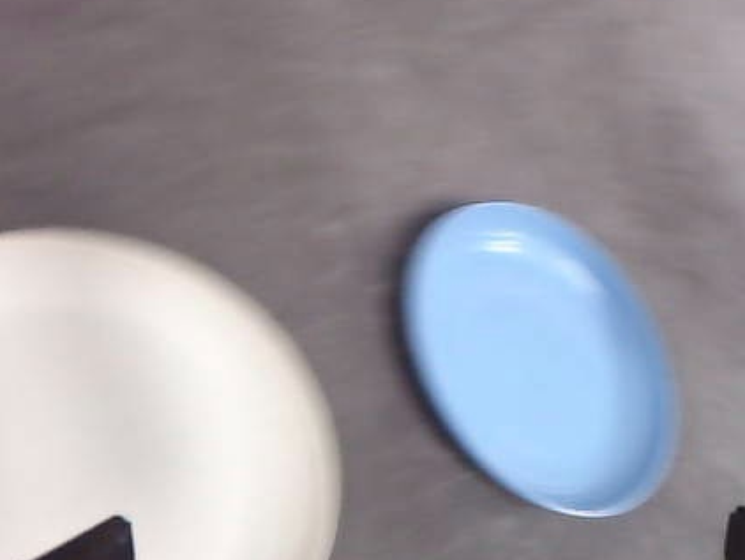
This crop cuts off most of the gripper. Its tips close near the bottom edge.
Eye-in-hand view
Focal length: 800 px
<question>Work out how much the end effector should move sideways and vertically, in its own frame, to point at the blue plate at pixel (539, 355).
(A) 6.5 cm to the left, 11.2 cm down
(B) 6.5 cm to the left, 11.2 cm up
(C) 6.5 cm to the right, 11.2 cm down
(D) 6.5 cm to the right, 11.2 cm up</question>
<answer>C</answer>
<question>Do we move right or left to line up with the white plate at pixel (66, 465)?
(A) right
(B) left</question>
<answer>B</answer>
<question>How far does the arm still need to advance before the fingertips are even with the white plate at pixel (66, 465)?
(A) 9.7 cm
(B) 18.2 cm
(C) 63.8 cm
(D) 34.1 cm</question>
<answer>B</answer>
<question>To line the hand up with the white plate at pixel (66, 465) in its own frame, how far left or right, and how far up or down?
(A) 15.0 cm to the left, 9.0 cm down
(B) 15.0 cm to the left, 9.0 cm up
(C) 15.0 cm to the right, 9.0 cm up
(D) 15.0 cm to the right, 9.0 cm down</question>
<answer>A</answer>
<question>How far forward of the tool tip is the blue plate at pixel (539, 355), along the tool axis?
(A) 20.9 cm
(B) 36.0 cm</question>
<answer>B</answer>
